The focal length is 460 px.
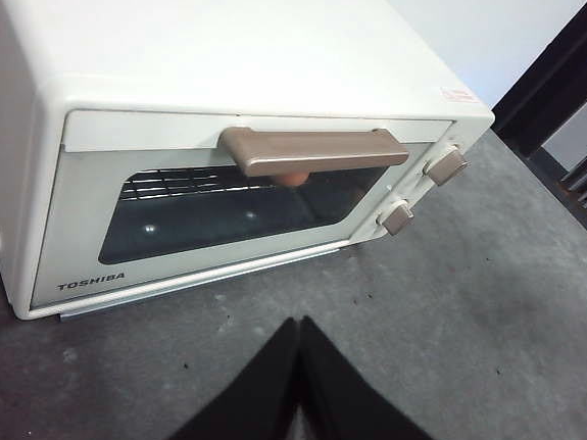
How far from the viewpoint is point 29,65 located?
188 mm

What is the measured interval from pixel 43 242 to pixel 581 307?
0.726 metres

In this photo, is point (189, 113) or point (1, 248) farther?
point (1, 248)

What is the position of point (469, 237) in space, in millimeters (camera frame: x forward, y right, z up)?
(671, 255, -25)

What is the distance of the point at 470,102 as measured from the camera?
39.0 cm

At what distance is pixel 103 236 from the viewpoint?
265 mm

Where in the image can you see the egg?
(292, 179)

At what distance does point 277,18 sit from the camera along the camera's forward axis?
320 millimetres

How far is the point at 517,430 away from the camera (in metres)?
0.467

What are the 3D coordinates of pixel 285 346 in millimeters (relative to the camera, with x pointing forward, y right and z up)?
(102, -2, -28)

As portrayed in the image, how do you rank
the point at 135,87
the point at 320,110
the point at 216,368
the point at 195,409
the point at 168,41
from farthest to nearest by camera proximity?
1. the point at 216,368
2. the point at 195,409
3. the point at 320,110
4. the point at 168,41
5. the point at 135,87

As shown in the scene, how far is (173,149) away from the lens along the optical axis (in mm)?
232

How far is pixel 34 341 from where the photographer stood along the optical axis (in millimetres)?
311

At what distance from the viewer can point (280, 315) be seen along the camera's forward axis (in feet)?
1.379

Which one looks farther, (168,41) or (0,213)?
(0,213)

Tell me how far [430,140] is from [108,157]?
0.255 m

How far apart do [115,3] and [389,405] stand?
0.773ft

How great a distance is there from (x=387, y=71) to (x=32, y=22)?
0.785 ft

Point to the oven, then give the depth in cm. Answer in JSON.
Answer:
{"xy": [78, 207], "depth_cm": 23.3}
